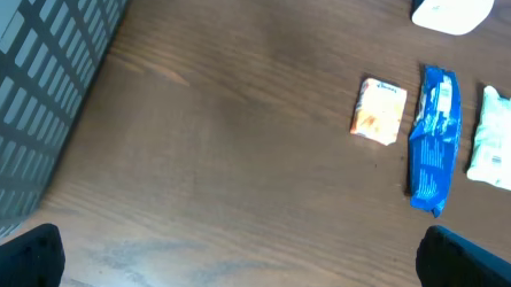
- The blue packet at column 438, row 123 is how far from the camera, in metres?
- It's roughly 0.47 metres from the lens.
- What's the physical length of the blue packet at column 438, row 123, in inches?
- I'd guess 7 inches.
